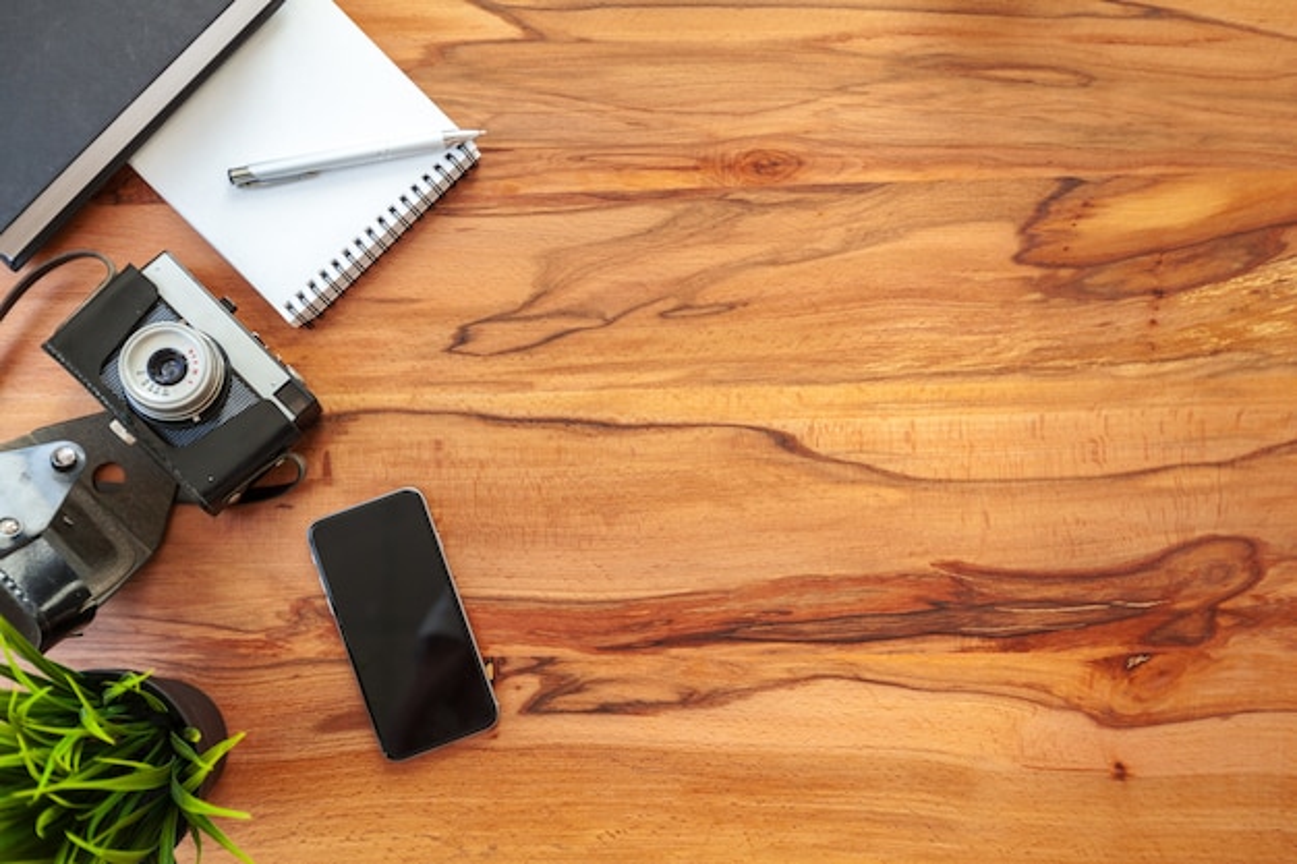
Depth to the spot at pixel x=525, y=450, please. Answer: Approx. 102.9 centimeters.
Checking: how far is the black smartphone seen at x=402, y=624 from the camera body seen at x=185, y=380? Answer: Approx. 17.8 centimeters.
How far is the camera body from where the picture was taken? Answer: Approx. 96.1 centimeters.
